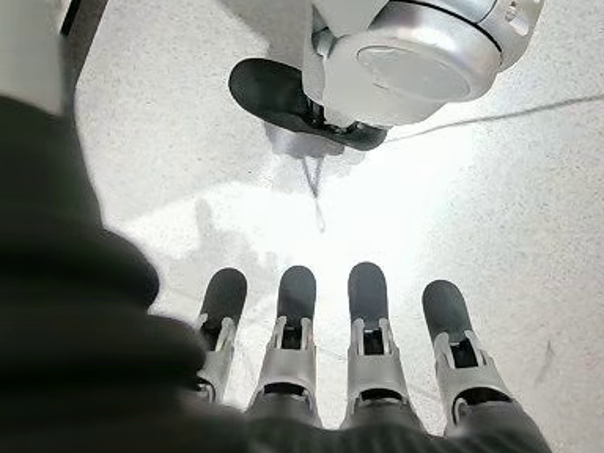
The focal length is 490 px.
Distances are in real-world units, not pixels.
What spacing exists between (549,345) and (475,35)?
459 mm

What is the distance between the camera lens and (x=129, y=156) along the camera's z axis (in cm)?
54.5

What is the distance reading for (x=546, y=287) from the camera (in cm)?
55.7

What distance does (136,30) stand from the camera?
528mm

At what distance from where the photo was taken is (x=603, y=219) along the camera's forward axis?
545mm

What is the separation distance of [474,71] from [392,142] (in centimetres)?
32.0

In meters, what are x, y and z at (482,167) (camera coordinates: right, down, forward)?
(0.199, -0.066, 0.542)

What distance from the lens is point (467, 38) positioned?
0.213m

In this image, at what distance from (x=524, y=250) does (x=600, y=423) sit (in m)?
0.211

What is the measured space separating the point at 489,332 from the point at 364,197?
0.208 metres

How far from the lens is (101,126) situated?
541mm

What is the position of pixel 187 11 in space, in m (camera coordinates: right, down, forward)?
(-0.124, -0.233, 0.525)

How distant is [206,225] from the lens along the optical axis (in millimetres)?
555

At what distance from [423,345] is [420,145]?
0.226 meters

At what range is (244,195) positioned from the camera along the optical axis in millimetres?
551

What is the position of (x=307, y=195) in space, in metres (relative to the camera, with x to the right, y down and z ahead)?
(0.005, -0.035, 0.550)

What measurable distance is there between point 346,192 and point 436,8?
34.6 cm

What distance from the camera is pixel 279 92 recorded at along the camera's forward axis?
498 mm
